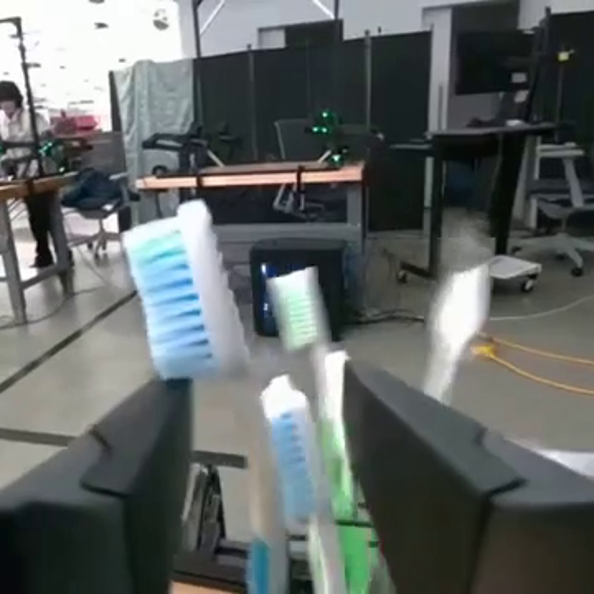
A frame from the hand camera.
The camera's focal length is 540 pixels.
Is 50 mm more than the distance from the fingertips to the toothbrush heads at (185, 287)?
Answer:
Yes.
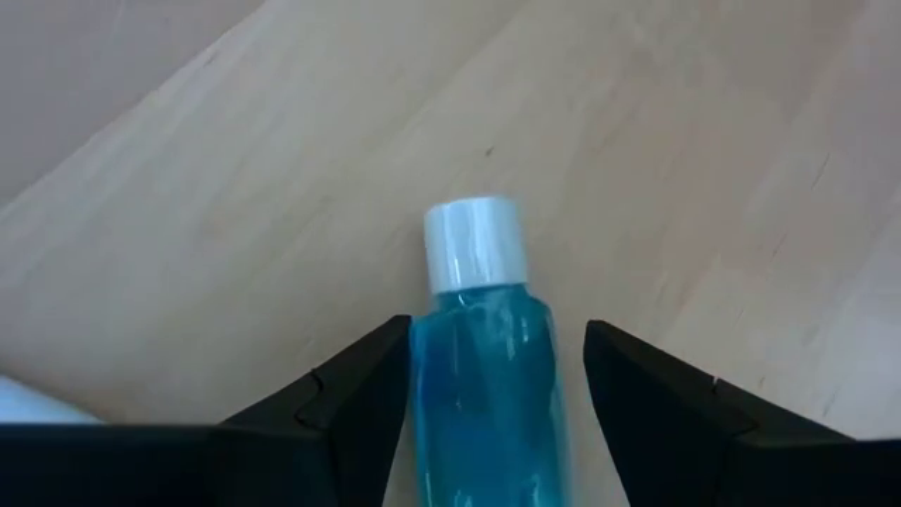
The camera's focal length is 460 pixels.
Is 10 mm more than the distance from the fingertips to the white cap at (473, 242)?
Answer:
No.
